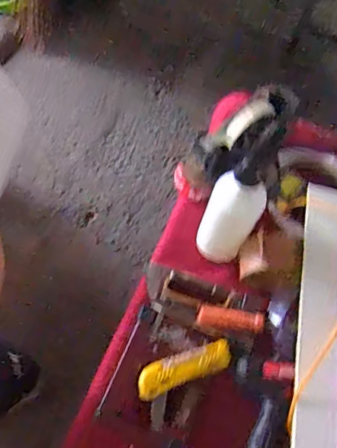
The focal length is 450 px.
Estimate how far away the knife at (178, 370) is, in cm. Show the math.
Opposite edges: (137, 387), (229, 348)
Real size parallel to the image plane ~ 12.9 cm
Apparent size = sqrt((229 - 137)**2 + (387 - 348)**2) = 100 px
Distance from the camera = focal length * real size / apparent size = 450 * 12.9 / 100 = 58.0 cm
